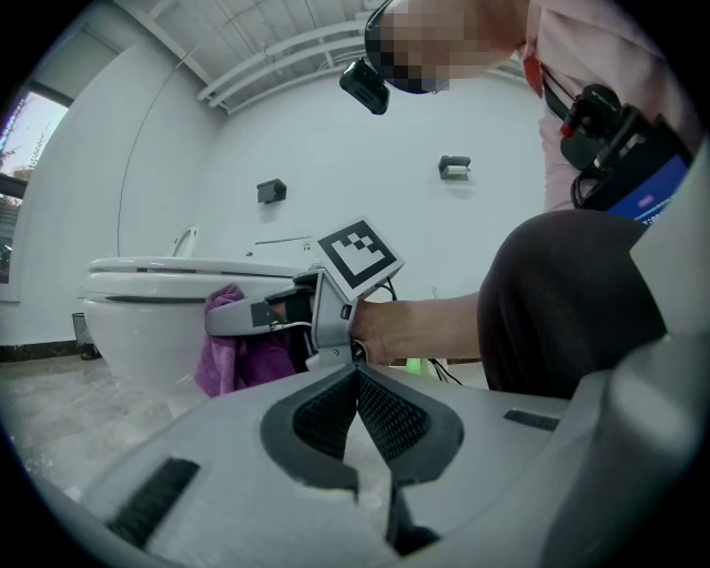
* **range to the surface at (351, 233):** 0.14 m
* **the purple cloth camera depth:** 0.13 m
